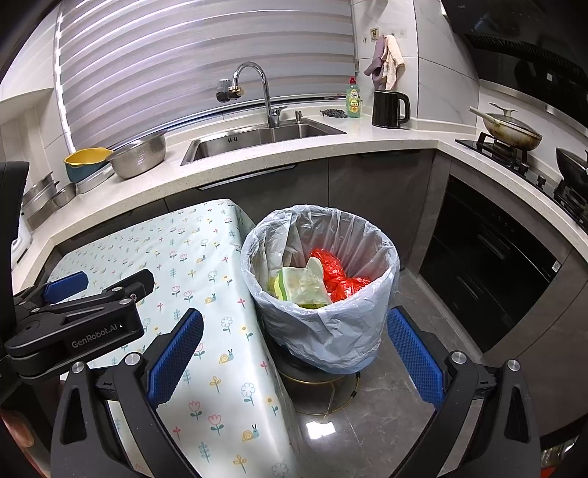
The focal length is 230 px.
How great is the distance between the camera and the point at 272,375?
237 mm

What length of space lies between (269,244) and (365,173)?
1.600ft

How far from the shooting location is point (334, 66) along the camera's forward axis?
96.3 centimetres

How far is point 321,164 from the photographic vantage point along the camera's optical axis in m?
0.666

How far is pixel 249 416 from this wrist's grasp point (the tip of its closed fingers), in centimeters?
15.7

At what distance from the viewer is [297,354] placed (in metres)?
0.353

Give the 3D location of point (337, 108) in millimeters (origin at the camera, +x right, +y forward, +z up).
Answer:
(234, 1076, 766)

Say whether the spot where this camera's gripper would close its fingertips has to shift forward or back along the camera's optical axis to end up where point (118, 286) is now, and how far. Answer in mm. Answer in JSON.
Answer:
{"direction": "back", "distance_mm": 21}

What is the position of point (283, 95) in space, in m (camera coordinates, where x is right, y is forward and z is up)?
(-0.064, 1.013, 0.805)

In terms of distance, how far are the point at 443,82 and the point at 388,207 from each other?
2.355 ft

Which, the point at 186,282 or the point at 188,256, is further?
the point at 188,256

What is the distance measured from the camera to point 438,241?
3.049 ft

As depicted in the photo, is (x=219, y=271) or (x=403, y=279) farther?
(x=403, y=279)

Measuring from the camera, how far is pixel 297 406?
772 mm

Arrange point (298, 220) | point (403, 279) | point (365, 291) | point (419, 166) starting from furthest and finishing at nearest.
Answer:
point (403, 279) → point (419, 166) → point (298, 220) → point (365, 291)

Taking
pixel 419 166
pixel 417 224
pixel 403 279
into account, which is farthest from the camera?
pixel 403 279

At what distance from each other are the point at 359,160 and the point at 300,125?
43.1 centimetres

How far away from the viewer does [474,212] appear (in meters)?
0.675

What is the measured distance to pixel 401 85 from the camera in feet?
2.506

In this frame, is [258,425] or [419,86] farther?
[419,86]

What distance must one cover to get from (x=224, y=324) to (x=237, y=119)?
1028 mm

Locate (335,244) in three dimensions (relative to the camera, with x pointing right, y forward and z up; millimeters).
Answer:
(87, 492, 6)

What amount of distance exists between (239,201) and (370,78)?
1.003 meters

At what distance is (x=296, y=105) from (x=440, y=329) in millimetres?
1377

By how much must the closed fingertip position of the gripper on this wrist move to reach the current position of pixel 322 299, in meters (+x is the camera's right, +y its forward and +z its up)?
(0.035, 0.171, -0.033)

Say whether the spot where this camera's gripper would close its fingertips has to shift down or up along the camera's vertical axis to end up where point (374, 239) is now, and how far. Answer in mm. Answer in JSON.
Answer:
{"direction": "up", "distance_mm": 51}

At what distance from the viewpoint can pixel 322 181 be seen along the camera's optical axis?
2.319ft
